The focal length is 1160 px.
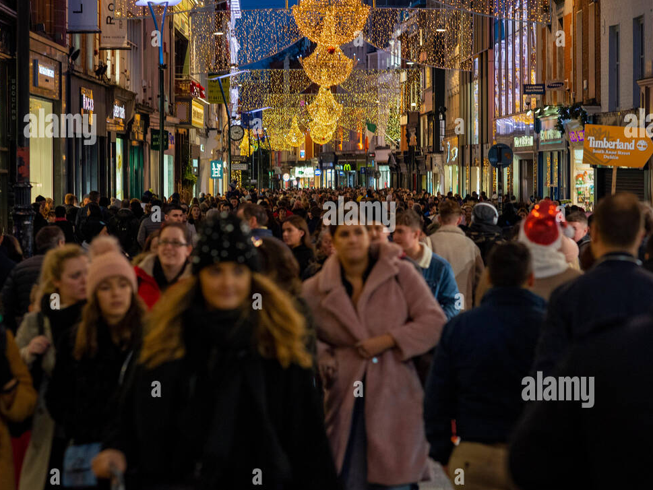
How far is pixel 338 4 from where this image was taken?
2735 centimetres

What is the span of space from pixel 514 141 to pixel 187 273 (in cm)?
4566

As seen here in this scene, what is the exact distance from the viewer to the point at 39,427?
5.70 meters

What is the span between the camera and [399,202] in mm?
33205

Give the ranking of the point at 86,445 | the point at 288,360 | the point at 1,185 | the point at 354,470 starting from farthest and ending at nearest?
the point at 1,185, the point at 354,470, the point at 86,445, the point at 288,360

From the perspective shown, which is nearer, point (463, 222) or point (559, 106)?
point (463, 222)

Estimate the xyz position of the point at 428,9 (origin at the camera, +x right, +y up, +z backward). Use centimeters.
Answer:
(394, 913, -4501)

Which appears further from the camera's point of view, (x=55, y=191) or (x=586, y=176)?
(x=586, y=176)

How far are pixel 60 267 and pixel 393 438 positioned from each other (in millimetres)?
2039

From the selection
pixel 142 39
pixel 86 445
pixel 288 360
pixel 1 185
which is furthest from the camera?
pixel 142 39

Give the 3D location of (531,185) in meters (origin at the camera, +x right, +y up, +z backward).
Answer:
(8.75, 2.53, -49.53)

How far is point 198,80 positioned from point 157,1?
157 ft

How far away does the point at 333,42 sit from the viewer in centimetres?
3004

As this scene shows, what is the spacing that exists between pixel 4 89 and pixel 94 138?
444 inches

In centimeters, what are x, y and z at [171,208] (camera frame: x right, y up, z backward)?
(-250, 59, -1886)

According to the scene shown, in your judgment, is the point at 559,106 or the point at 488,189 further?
the point at 488,189

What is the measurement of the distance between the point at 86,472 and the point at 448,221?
23.1 ft

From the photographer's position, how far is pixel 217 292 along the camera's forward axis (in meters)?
4.49

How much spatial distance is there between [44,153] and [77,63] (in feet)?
14.0

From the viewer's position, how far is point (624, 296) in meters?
5.19

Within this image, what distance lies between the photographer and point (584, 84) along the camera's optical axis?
37.2m

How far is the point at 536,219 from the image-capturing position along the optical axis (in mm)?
7006

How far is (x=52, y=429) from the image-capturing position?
5.70 metres
